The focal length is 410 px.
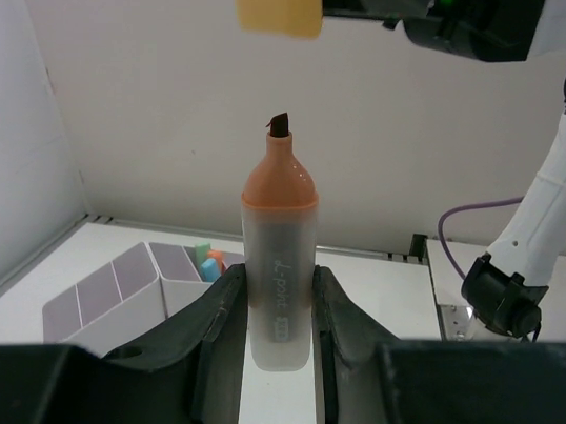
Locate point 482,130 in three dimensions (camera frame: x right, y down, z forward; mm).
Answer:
(348, -141, 710)

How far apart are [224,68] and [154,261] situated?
1.262 ft

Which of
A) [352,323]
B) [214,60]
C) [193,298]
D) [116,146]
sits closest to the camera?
[352,323]

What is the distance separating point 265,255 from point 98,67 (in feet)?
2.580

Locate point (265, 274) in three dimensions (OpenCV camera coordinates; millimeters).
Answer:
(-5, 20, 131)

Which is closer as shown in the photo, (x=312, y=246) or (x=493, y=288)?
(x=312, y=246)

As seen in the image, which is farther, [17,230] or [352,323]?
[17,230]

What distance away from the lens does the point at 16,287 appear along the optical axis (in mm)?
678

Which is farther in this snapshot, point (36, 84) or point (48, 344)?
point (36, 84)

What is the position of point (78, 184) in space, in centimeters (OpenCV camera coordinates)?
(-44.8, -5.9, 91.1)

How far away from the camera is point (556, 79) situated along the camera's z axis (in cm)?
65.0

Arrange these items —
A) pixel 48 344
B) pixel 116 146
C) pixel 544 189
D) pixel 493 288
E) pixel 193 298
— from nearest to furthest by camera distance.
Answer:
pixel 48 344, pixel 544 189, pixel 493 288, pixel 193 298, pixel 116 146

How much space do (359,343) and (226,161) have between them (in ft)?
2.535

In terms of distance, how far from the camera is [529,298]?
45.3 centimetres

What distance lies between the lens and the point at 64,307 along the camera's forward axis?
526 mm

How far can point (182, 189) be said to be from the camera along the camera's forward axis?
0.881 metres

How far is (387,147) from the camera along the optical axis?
0.755 metres

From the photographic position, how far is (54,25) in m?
0.756

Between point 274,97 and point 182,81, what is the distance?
171mm

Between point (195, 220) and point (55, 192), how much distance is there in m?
0.286

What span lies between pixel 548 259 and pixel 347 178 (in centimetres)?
41.4

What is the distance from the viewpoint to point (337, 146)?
773 mm

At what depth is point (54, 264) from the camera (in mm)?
734
